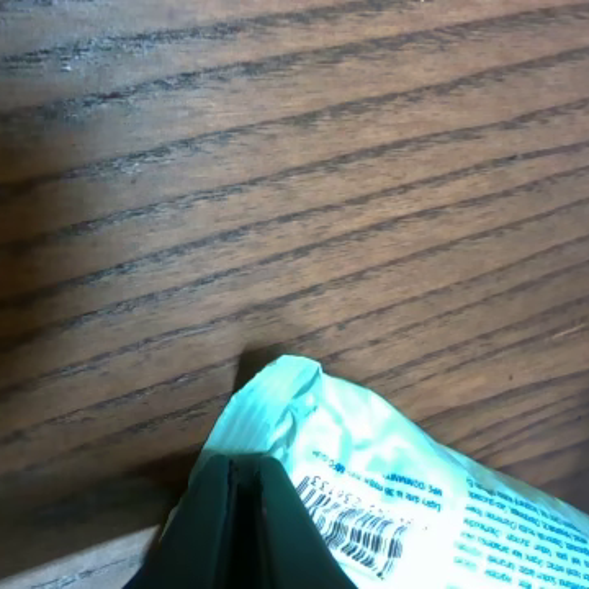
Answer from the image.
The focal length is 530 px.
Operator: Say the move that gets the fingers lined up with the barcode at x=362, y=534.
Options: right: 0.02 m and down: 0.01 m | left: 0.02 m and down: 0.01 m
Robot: right: 0.02 m and down: 0.01 m
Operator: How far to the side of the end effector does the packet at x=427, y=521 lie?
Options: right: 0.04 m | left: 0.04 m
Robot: right: 0.04 m
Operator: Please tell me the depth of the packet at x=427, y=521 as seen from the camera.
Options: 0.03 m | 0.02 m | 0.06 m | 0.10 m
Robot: 0.10 m
